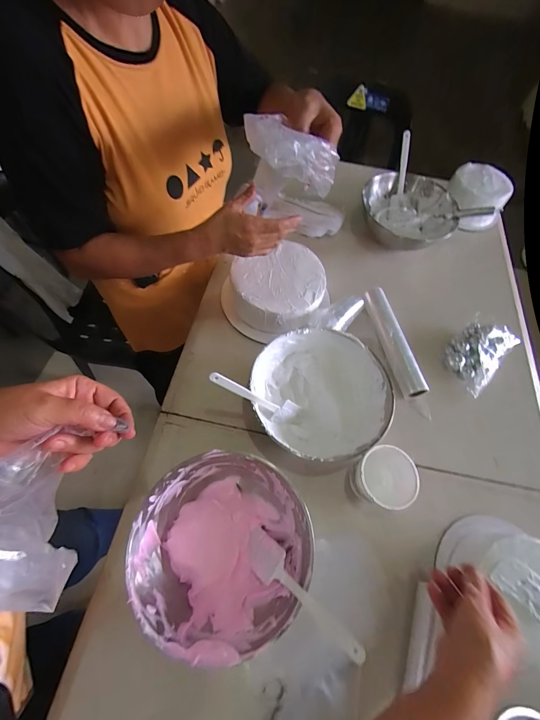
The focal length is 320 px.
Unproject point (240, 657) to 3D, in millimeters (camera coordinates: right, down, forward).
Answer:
(-36, 355, 379)

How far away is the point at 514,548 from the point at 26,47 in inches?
37.10

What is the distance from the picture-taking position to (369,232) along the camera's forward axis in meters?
0.795

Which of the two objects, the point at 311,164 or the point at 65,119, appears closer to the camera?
the point at 311,164

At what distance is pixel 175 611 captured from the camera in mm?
429

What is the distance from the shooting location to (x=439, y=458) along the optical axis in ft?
1.934

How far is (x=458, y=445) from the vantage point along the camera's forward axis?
0.604 meters

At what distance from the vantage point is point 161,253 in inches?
19.12

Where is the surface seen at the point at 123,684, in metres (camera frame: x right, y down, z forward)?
(-0.203, 0.449, 0.441)

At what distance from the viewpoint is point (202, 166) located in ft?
1.803

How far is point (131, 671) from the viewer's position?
0.450 m

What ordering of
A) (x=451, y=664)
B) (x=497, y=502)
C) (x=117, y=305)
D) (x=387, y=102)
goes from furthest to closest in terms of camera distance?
(x=387, y=102), (x=117, y=305), (x=497, y=502), (x=451, y=664)

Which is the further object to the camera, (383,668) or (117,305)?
(117,305)

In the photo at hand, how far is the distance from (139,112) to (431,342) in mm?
699

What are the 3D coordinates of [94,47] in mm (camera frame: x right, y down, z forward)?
(-233, -415, 422)

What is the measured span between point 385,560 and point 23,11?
2.976 feet

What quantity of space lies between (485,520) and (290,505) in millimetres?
336

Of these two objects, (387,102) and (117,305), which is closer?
(117,305)

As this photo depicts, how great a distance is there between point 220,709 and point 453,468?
1.664 ft

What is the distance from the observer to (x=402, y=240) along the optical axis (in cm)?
77.5

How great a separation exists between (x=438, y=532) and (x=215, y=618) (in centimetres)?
37.3

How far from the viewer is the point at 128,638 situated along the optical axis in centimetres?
46.9

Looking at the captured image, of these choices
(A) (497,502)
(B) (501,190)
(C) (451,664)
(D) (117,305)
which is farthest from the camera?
(B) (501,190)
